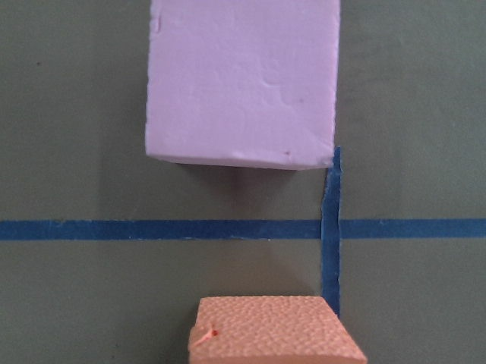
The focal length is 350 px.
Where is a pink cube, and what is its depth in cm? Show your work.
Position in the image: (244, 70)
Edges: (148, 78), (336, 85)
Span in the image = √((336 − 148)² + (85 − 78)²) = 188 px
Physical span ≈ 6.1 cm
Distance = focal length × physical span / span in the image = 350 × 6.1 / 188 = 11.4 cm
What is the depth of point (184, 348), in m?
0.174
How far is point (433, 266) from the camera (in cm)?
18.0
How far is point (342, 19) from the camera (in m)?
0.177
